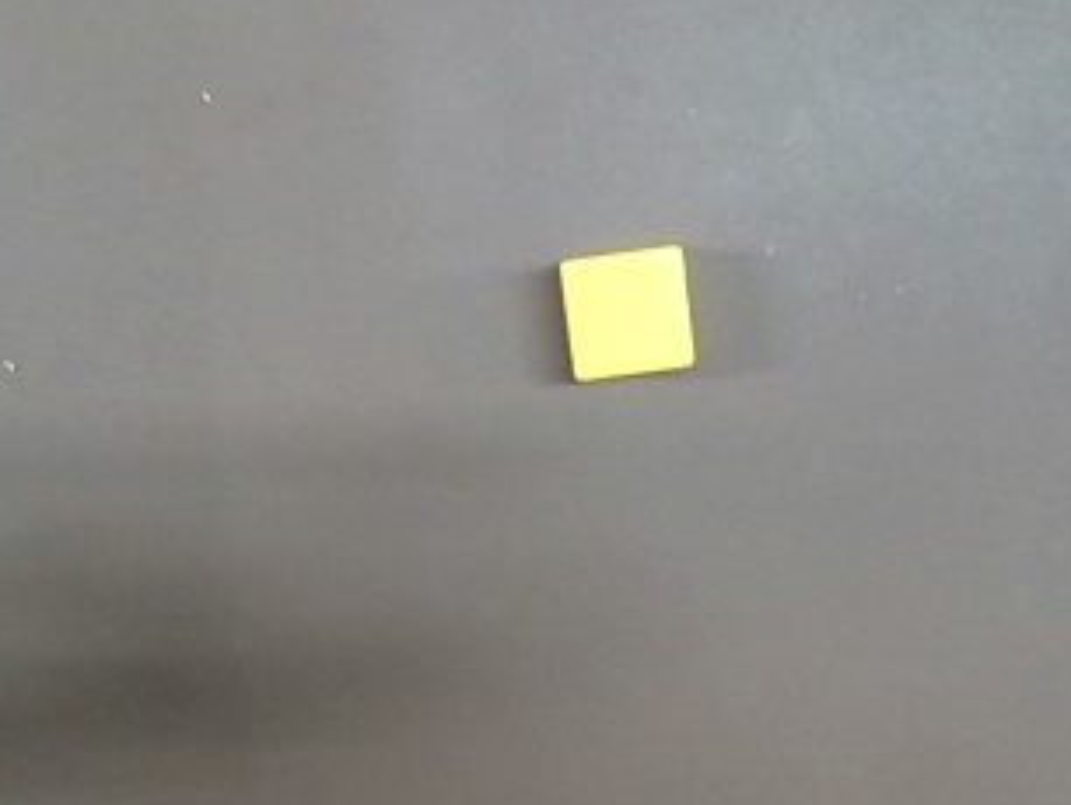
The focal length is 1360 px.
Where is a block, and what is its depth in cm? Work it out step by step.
Position in the image: (628, 327)
Endpoints: (620, 254), (637, 372)
Size in the image = √((637 - 620)² + (372 - 254)²) = 119 px
Physical size ≈ 4.8 cm
Distance from the camera = focal length × physical size / size in the image = 1360 × 4.8 / 119 = 54.9 cm
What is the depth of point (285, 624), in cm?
63.5
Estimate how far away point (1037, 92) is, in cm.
56.7
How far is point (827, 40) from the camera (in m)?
0.569
